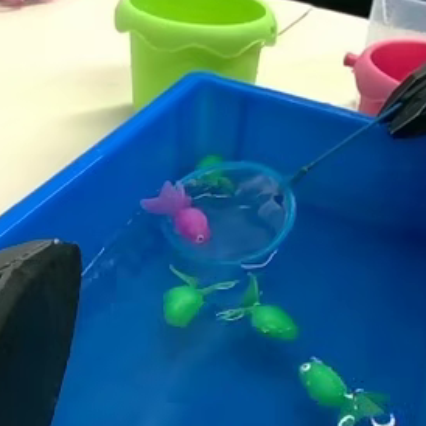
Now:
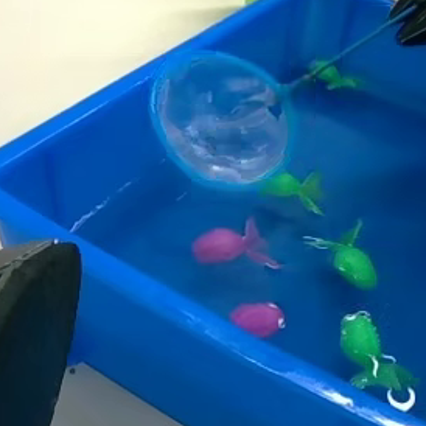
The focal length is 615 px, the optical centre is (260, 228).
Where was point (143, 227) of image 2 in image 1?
hidden
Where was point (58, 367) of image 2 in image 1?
on the gripper
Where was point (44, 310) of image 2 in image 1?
on the gripper
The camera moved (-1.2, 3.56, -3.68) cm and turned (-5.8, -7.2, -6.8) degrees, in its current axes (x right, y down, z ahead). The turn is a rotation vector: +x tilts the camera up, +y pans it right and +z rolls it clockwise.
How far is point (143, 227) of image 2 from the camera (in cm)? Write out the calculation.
Match in image 1: hidden, so can't triangulate
Depth by eye: about 30.2 cm
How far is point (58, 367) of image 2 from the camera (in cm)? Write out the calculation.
Match in image 1: it moves with the camera, so can't triangulate
Depth by eye: about 9.0 cm
